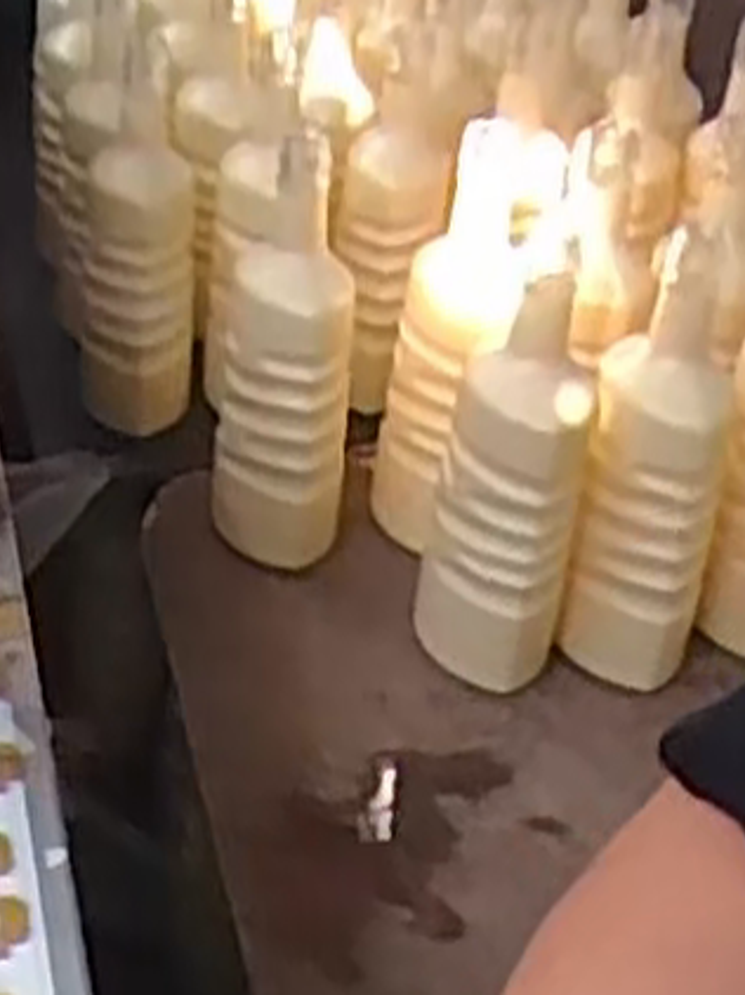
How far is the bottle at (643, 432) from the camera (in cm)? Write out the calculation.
Edges: (688, 225), (622, 687)
True span ≈ 25.7 cm
Apparent span = √((688 − 622)² + (687 − 225)²) = 467 px
Focal length ≈ 1810 px
Distance = focal length × true span ÷ apparent span = 1810 × 25.7 ÷ 467 = 99.6 cm
